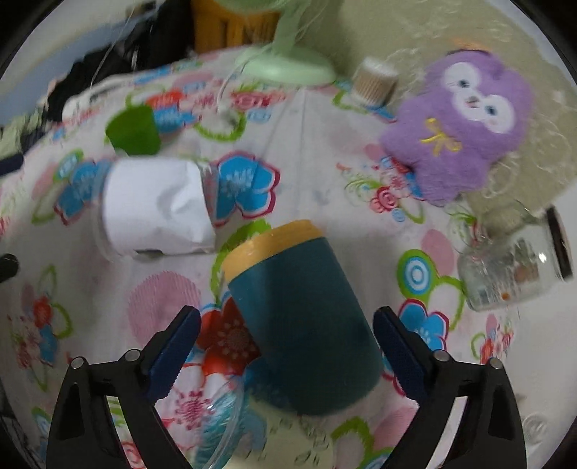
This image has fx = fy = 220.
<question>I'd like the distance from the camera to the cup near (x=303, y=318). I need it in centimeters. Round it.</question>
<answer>10</answer>
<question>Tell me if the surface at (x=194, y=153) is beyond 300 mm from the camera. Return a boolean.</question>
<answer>false</answer>
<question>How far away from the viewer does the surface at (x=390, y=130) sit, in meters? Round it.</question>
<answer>0.22</answer>
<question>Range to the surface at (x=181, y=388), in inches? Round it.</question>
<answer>5</answer>
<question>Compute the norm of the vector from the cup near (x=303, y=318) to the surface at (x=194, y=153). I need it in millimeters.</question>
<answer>181</answer>
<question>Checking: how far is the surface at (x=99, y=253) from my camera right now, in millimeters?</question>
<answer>140</answer>
